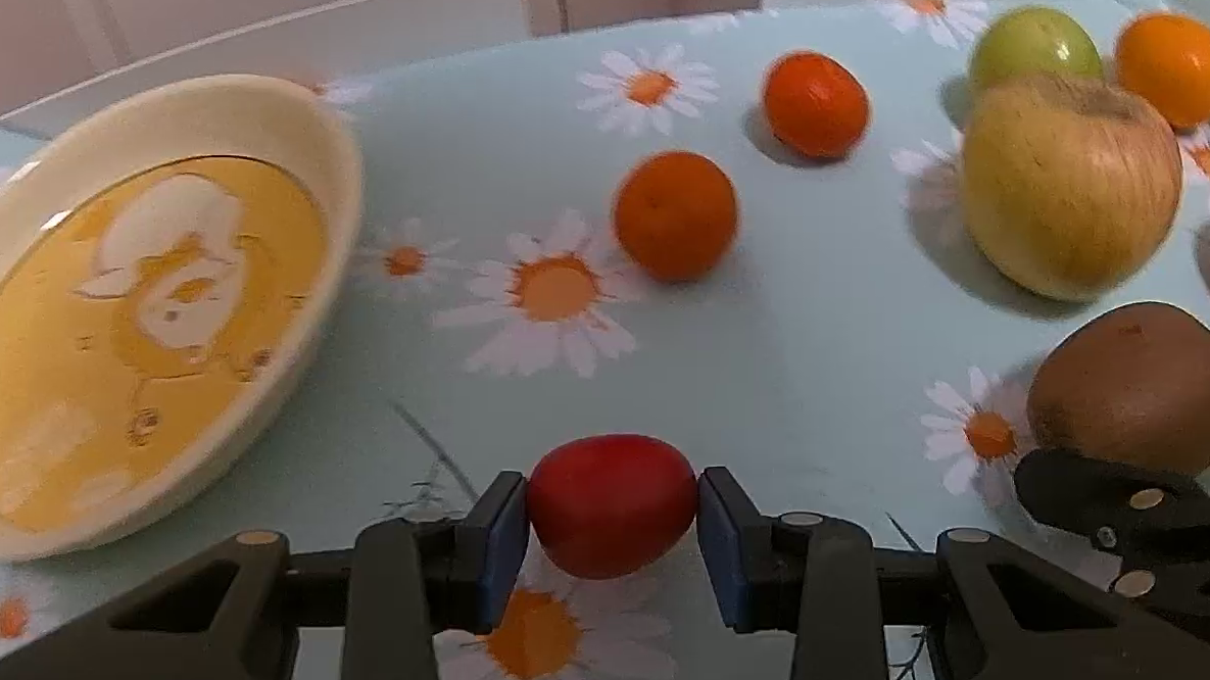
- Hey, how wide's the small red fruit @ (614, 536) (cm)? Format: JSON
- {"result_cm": 3.3}
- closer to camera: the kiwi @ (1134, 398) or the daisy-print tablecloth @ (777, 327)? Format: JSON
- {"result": "kiwi"}
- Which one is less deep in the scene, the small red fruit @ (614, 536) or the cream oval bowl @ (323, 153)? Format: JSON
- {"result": "small red fruit"}
